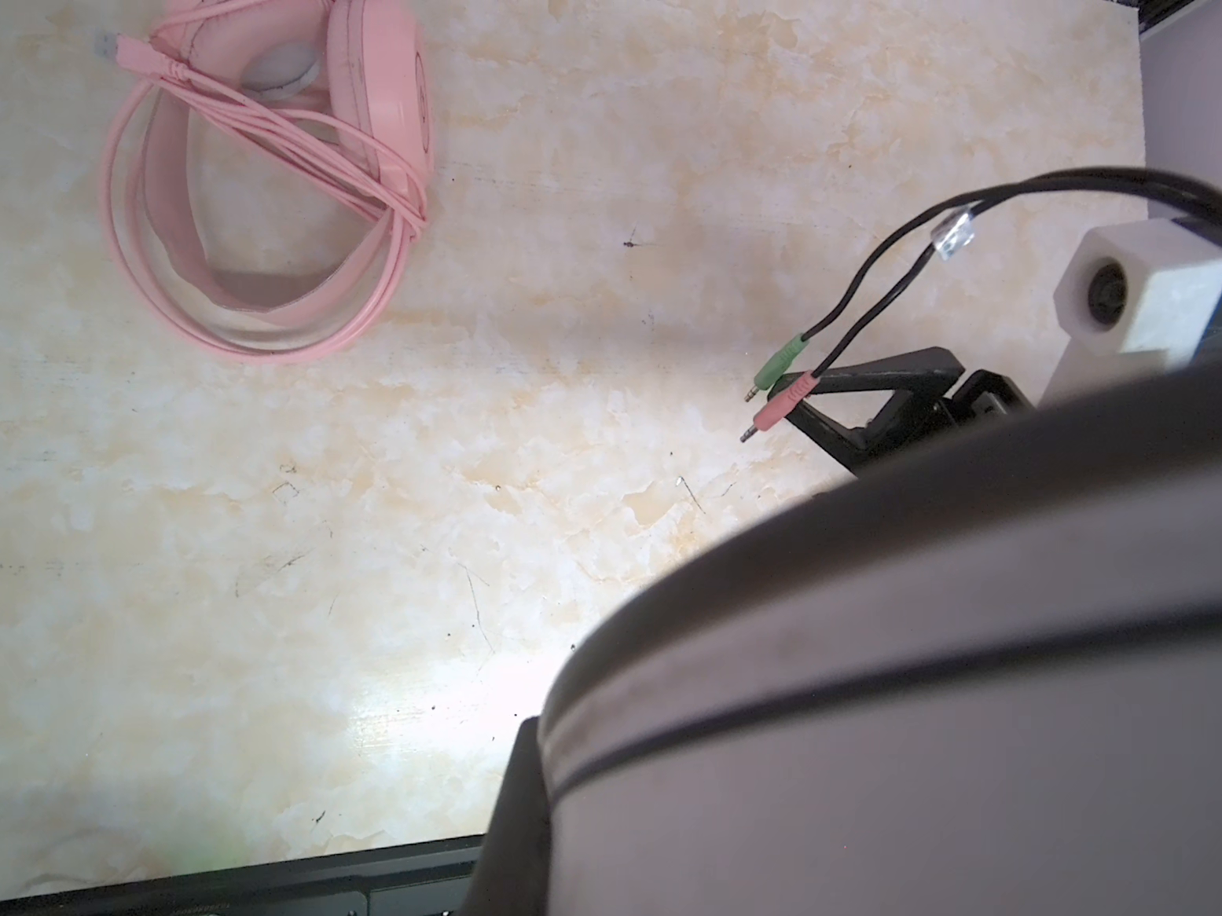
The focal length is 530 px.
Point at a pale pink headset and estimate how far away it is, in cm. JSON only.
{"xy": [210, 37], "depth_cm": 27.8}
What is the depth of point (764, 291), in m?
0.443
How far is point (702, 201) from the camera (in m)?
0.434
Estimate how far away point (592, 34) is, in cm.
41.9
